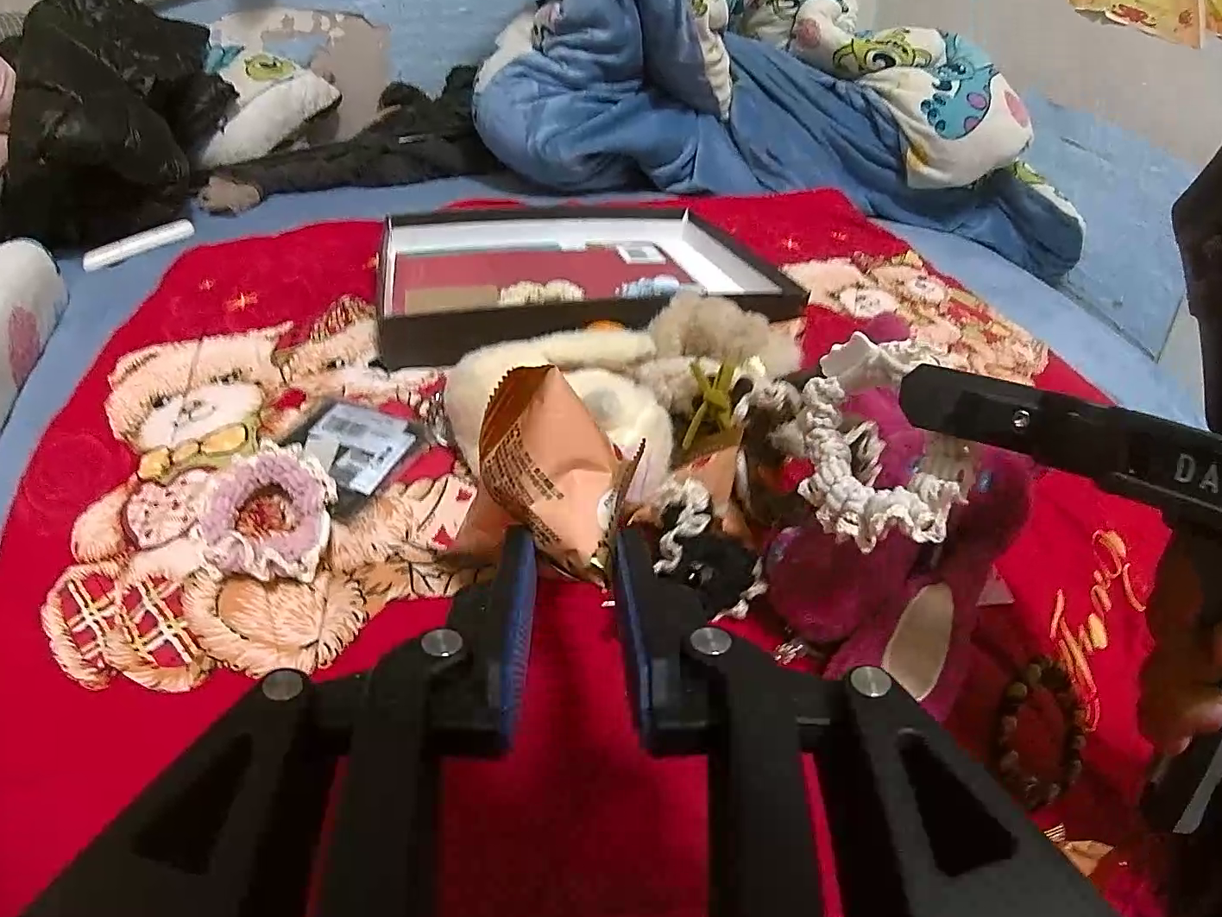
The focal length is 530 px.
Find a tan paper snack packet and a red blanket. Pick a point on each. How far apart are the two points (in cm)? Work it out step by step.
Tan paper snack packet: at (552, 473), depth ≈ 12.0 cm
Red blanket: at (639, 820), depth ≈ 12.1 cm
Offset in the image plane ≈ 11.1 cm
Depth offset = 12.1 − 12.0 = 0.1 cm
Straight-line distance = √(offset in the image plane² + depth offset²) = √(11.1² + 0.1²) = 11.1 cm
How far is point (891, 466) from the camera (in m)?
0.204
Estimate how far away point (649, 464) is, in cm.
20.4
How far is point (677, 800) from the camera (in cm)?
12.6
